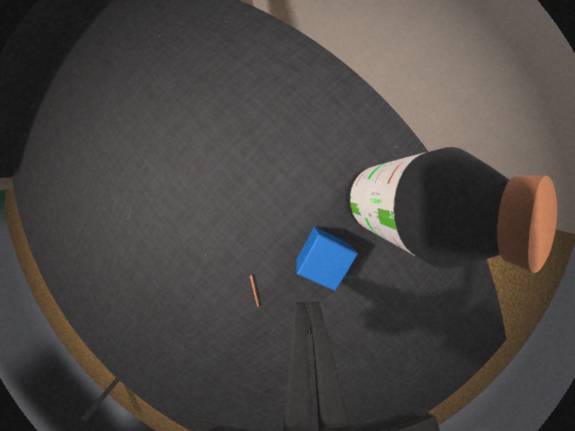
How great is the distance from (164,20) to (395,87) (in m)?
0.655

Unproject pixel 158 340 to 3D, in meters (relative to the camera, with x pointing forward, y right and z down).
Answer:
(0.213, -0.183, 0.178)

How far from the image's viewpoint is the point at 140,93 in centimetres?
17.3

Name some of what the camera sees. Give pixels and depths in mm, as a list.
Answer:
- bottle (456, 209): 55 mm
- cube (325, 259): 153 mm

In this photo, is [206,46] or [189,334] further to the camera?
[189,334]

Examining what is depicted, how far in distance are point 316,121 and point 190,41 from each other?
0.189m

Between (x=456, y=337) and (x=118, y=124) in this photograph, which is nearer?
(x=118, y=124)

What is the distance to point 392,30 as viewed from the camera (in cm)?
32.3

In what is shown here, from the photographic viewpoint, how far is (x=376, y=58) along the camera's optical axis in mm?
466

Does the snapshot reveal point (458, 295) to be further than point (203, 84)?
Yes

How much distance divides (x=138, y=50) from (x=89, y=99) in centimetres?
11.2

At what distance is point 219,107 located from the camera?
17.5 centimetres

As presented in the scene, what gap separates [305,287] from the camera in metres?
0.194

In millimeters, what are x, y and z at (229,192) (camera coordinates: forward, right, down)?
(185, -54, -21)

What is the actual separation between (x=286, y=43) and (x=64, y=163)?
38.2 cm

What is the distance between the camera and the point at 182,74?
6.69 inches

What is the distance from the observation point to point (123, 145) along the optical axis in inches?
7.13

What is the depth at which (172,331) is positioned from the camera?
209 millimetres
